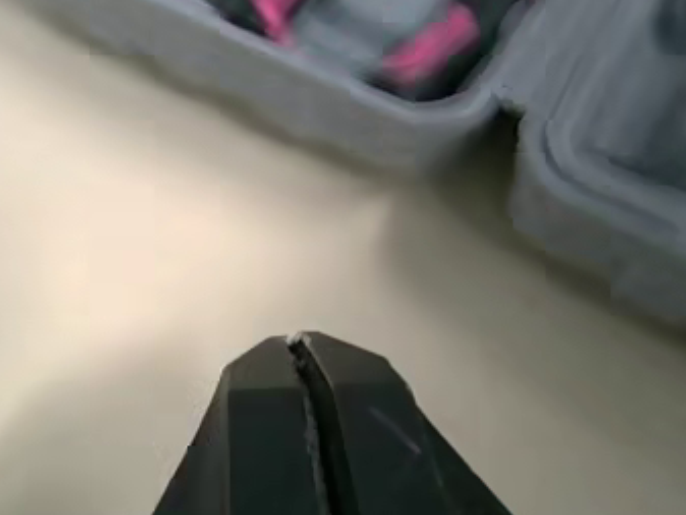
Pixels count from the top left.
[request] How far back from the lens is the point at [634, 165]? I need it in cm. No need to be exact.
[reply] Its depth is about 18 cm.
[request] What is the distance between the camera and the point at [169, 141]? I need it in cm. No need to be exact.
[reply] The camera is 18 cm from the point at [169, 141].
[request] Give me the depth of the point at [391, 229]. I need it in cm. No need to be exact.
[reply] Looks like 17 cm.
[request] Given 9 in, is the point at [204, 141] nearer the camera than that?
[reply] Yes.
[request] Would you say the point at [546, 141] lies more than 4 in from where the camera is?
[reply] Yes.
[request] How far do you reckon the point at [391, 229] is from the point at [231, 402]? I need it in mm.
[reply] 102 mm
